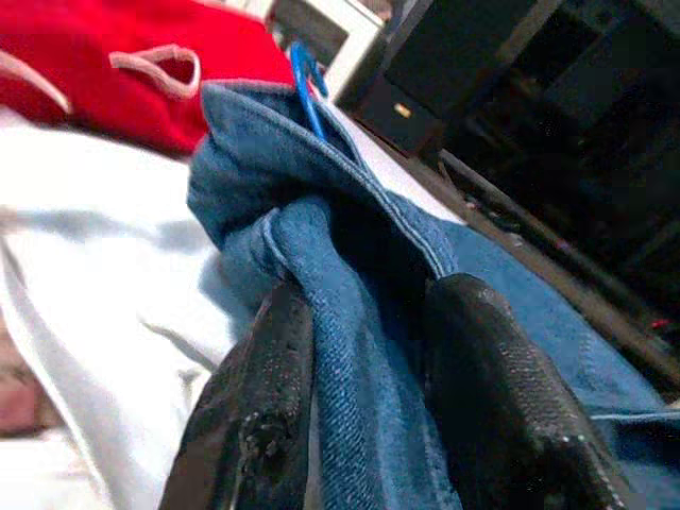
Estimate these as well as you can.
- What depth would a depth sensor at the camera report for the surface at (17, 205)?
Options: 0.159 m | 0.074 m | 0.344 m | 0.742 m
- 0.159 m
- How much more depth does the surface at (357, 28) have than the surface at (213, 88)?
Options: 1.121 m | 0.387 m | 0.658 m | 0.227 m
- 1.121 m
- Which has more distance from the camera: the surface at (43, 296) or the surface at (397, 471)?
Options: the surface at (397, 471) | the surface at (43, 296)
- the surface at (43, 296)
- What's the as-the-crow-flies distance from the surface at (17, 205) to the surface at (86, 232)?
Options: 0.024 m | 0.014 m
- 0.024 m
- Is the surface at (86, 232) or the surface at (75, 305) the nearer one?
Options: the surface at (86, 232) | the surface at (75, 305)
- the surface at (75, 305)
- What's the spatial distance between the surface at (75, 305) and the surface at (357, 28)?
Options: 0.893 m | 1.282 m
- 1.282 m
